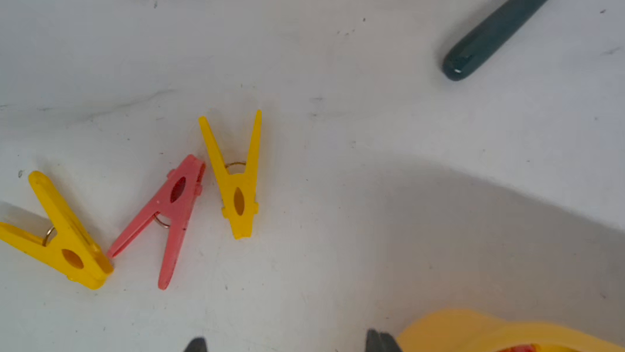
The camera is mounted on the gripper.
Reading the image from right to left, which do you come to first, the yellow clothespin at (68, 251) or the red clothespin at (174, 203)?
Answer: the red clothespin
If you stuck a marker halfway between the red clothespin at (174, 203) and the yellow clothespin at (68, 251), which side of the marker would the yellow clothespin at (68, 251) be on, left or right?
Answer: left
